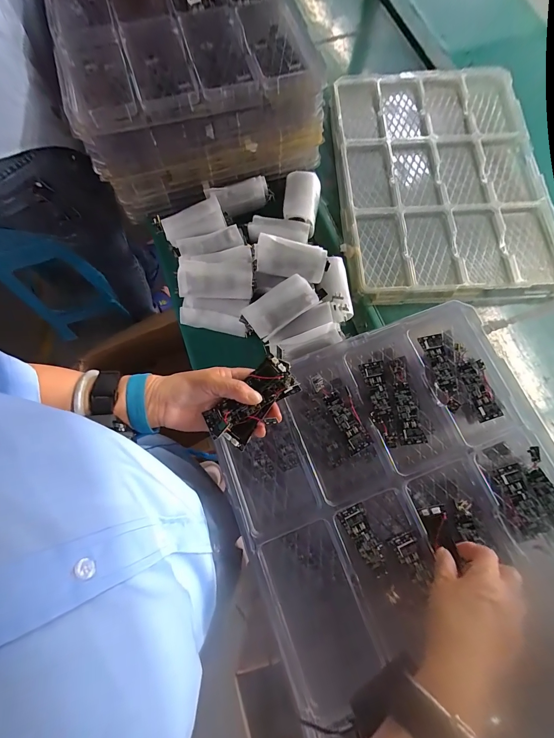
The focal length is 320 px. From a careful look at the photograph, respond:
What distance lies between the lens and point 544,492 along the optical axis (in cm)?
39.1

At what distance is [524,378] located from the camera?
0.572 meters

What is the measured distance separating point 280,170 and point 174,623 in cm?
72.9

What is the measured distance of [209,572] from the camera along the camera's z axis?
311mm

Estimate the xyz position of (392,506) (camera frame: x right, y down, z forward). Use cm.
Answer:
(14.3, 17.0, 39.2)

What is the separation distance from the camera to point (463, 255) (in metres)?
0.615

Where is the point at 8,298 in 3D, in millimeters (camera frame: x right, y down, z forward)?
(-1368, -359, 1650)

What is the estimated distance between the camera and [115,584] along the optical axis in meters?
0.187

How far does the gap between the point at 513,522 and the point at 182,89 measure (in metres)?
0.777

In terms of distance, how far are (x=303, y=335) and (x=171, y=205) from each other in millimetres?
399

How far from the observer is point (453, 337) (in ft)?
1.542

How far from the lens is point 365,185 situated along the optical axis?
673 millimetres

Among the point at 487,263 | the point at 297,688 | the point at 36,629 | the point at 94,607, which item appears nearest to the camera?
the point at 36,629

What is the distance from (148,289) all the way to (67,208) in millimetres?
525

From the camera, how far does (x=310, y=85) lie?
1.682ft

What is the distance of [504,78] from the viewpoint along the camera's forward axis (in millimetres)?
717

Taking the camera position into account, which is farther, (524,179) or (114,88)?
(524,179)

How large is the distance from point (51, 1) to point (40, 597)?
0.865 metres

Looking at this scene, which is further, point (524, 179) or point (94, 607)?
point (524, 179)

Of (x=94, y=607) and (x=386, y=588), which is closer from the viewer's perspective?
(x=94, y=607)

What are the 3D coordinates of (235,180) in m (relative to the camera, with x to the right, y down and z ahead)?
(-0.081, -0.375, 0.640)

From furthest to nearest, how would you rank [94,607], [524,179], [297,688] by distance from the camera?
[524,179]
[297,688]
[94,607]

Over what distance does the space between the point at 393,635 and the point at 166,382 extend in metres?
0.372
